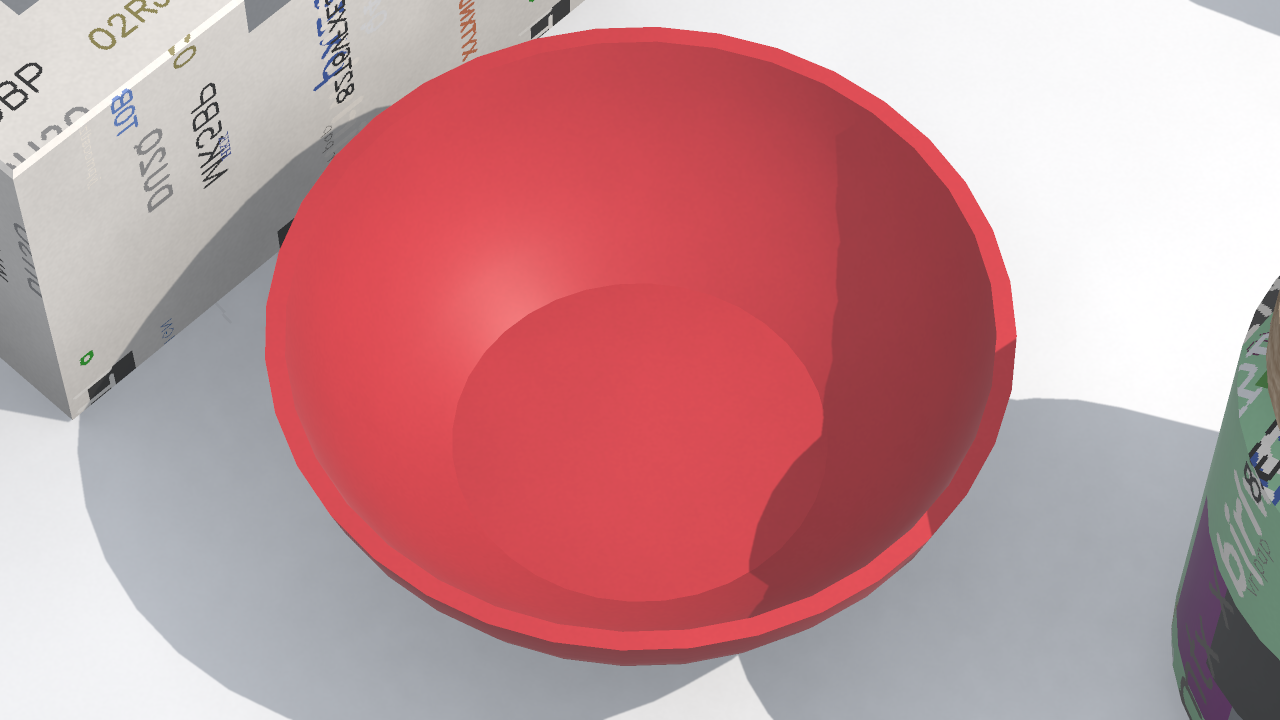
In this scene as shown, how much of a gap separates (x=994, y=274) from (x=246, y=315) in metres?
0.12

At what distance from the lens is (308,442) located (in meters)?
0.51

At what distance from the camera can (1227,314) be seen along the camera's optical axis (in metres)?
0.57

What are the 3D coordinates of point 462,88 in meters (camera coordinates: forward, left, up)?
(0.548, 0.028, 0.043)

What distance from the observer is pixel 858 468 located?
54.3 centimetres

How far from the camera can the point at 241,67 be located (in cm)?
53.1

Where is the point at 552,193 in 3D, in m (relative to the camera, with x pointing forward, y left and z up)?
(0.563, 0.014, 0.027)

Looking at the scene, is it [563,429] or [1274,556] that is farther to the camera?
[563,429]

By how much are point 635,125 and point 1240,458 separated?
0.13 m

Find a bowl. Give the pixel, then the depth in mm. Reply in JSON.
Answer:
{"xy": [640, 343], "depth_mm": 560}

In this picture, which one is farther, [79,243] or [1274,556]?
[79,243]

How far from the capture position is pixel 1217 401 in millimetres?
559

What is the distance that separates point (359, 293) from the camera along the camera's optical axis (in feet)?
1.79

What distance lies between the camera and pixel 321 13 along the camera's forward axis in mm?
539

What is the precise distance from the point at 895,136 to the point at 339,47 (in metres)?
0.09

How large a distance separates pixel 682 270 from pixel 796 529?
0.05 meters

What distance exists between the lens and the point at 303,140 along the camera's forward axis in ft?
1.83

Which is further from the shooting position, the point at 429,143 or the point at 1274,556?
the point at 429,143
